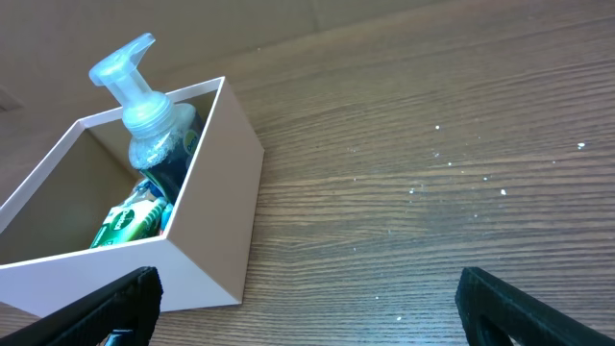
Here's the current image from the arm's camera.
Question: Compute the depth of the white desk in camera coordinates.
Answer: I don't see any white desk in this image.

